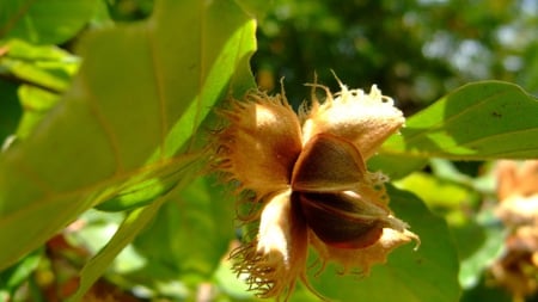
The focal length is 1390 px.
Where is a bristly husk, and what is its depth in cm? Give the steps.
Location: (260, 142)
Endpoints: (257, 196), (262, 92)
Size in the image = √((262 - 257)² + (196 - 92)²) = 104 px
Actual size ≈ 1.5 cm
Distance = focal length · actual size / size in the image = 1390 · 1.5 / 104 = 20.0 cm
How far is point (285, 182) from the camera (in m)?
0.20
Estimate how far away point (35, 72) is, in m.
0.28
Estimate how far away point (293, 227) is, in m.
0.20
